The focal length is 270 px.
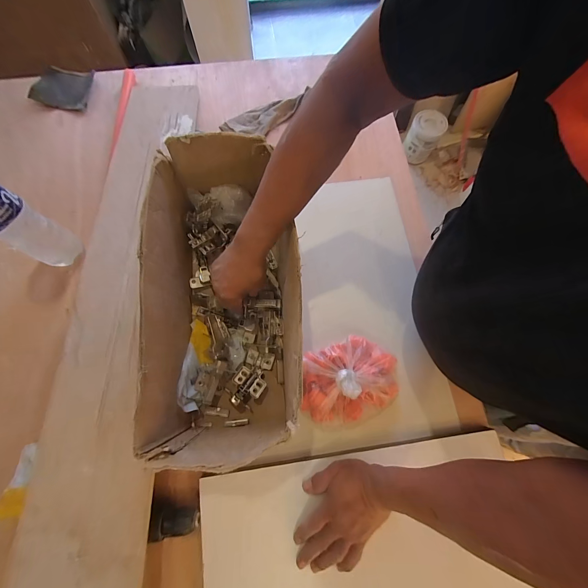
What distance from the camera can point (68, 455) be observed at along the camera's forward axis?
0.38 metres

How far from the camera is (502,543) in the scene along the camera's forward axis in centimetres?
22.9

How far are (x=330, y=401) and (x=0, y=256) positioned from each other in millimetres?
726

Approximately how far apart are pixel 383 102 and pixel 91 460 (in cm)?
59.7

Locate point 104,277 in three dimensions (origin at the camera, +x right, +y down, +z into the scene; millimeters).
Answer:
(-329, -29, 472)

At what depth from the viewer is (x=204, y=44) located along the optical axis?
109.9cm

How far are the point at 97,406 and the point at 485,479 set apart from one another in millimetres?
504

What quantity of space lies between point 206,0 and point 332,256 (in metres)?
0.96

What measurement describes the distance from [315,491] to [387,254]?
45.3 centimetres

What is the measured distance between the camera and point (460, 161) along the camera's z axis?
4.889 feet

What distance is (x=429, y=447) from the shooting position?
45.4cm

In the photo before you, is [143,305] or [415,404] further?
[415,404]

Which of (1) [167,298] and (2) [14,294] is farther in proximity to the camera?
(2) [14,294]

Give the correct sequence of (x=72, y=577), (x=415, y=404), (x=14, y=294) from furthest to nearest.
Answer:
(x=14, y=294) > (x=415, y=404) > (x=72, y=577)

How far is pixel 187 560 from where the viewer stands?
0.44 m

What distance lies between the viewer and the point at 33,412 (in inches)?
19.73

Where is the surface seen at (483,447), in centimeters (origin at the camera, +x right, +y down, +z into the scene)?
(30.6, 24.8, 43.8)

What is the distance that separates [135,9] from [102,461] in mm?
2155

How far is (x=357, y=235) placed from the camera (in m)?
0.60

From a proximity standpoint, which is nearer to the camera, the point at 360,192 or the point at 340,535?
the point at 340,535

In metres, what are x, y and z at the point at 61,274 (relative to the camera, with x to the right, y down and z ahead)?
(-0.476, -0.039, 0.556)

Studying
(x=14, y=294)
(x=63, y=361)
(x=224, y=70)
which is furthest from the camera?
(x=224, y=70)

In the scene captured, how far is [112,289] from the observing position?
0.47 m
